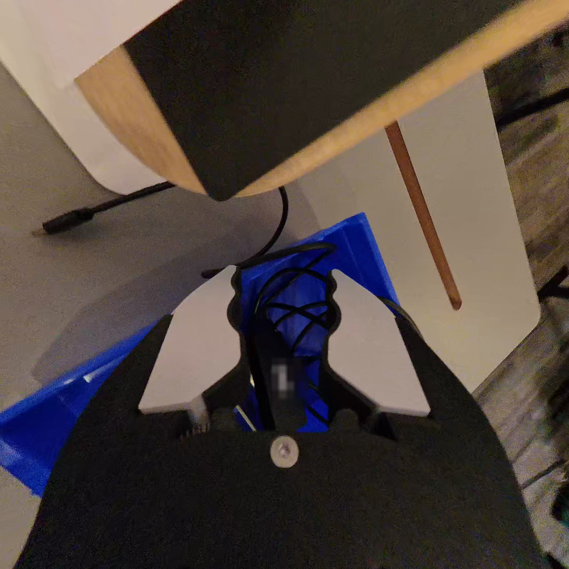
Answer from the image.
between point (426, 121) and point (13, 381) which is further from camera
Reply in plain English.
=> Point (426, 121), I'd say.
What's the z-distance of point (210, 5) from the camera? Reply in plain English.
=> Around 4.7 centimetres.
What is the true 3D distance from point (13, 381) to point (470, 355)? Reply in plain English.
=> Just about 55.8 centimetres.
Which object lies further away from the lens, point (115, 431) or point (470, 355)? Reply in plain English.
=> Probably point (470, 355).
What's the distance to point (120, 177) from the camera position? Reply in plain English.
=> 20.0 centimetres from the camera.
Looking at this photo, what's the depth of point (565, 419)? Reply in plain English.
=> Depth: 217.8 centimetres.
